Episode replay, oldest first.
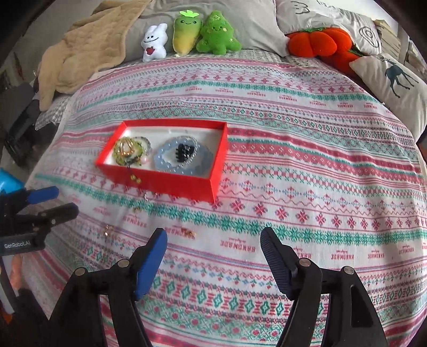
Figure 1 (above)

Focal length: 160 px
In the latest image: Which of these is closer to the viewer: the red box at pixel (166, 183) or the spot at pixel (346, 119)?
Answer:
The red box at pixel (166, 183).
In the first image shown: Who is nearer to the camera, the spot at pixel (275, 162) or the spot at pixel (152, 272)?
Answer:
The spot at pixel (152, 272).
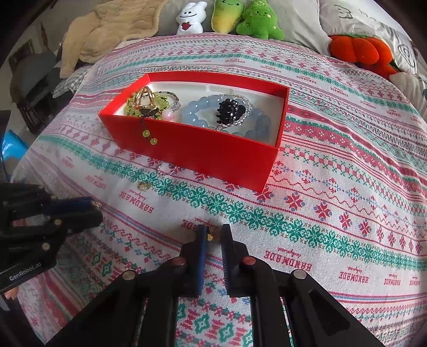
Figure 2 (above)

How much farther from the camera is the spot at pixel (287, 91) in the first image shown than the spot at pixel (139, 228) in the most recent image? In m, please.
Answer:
0.169 metres.
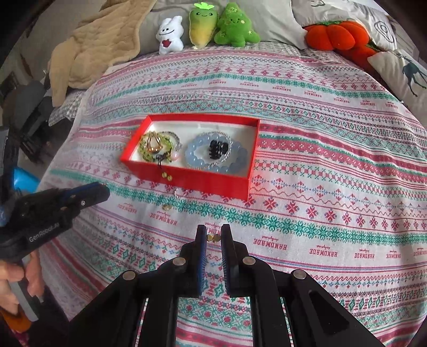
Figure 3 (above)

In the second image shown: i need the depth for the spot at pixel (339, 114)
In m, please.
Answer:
0.180 metres.
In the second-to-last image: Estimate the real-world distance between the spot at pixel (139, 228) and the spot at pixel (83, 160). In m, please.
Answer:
0.137 metres.
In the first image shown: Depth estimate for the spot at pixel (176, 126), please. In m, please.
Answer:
0.228 metres.
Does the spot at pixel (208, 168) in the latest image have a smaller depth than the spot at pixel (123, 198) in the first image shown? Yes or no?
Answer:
Yes.
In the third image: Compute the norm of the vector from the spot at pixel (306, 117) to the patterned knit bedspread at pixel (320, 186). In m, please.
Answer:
0.141 metres.
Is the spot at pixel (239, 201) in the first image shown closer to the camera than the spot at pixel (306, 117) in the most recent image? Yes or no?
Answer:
Yes.
